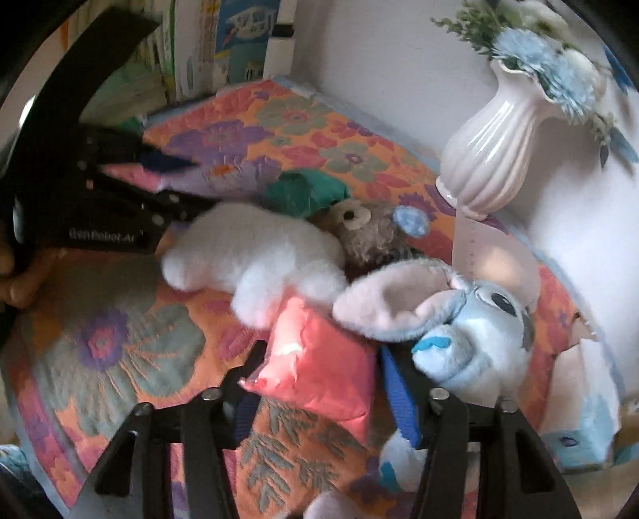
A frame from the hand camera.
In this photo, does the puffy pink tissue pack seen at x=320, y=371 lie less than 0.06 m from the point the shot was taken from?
No
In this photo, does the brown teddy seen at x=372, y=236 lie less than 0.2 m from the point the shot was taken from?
Yes
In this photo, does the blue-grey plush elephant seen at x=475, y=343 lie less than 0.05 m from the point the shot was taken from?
No
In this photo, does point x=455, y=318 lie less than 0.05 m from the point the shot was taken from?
No
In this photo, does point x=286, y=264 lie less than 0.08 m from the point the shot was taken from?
No
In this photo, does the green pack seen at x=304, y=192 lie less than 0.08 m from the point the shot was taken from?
No
